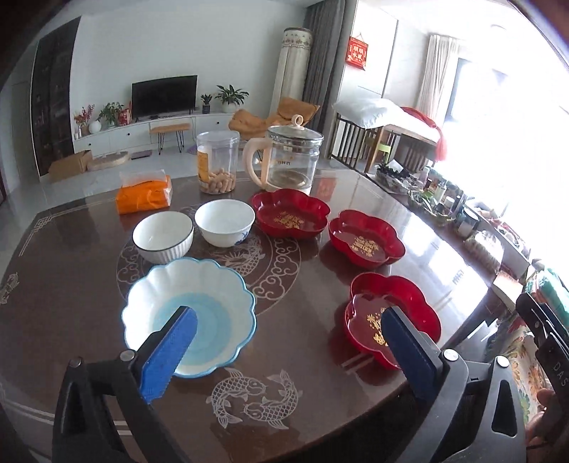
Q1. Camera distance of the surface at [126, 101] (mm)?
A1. Approximately 1708 mm.

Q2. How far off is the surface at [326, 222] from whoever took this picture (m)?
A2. The surface at [326, 222] sits about 0.461 m away.

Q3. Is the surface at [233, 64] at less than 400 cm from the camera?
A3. yes

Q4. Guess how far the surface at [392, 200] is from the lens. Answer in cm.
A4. About 71.9 cm.

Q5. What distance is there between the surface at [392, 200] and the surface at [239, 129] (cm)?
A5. Roughly 173.3 cm in a straight line.

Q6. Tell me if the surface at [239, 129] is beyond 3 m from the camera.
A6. no

